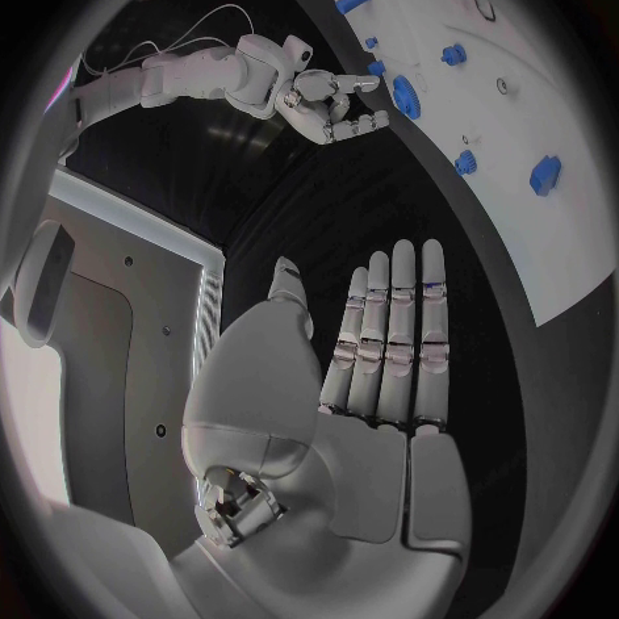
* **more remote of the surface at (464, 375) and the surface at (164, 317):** the surface at (164, 317)
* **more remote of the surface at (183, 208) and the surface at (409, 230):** the surface at (183, 208)
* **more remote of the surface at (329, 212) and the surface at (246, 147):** the surface at (246, 147)
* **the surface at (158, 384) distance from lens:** 915 mm
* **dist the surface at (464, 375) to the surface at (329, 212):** 749 mm
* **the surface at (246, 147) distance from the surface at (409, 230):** 1091 mm
